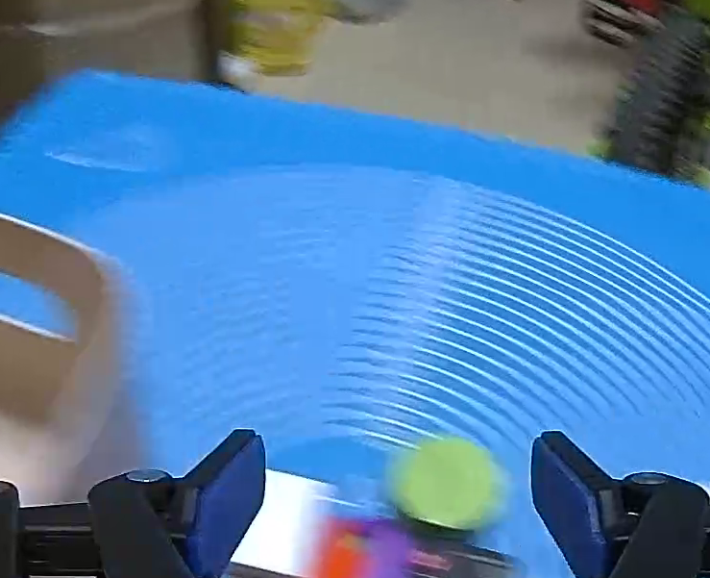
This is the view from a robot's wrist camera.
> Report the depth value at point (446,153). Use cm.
51.7 centimetres
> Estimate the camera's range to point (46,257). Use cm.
26.7 centimetres
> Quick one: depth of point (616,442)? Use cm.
34.5 centimetres
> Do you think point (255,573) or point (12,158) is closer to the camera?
point (255,573)
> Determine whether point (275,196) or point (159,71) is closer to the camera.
point (275,196)
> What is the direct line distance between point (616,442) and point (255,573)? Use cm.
19.1 centimetres
